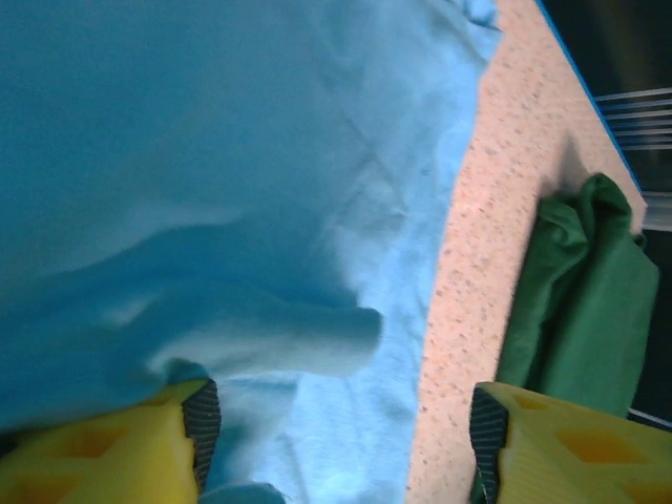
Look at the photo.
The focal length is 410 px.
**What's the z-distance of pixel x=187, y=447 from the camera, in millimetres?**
Depth: 77 millimetres.

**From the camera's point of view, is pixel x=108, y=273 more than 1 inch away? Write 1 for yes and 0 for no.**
1

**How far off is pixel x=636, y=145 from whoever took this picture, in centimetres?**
37.9 centimetres or so.

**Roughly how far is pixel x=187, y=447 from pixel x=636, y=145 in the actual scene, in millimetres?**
About 454 millimetres.

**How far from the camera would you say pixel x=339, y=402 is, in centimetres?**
Roughly 13.8 centimetres from the viewpoint.

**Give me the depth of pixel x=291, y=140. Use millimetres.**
It's 111 millimetres away.

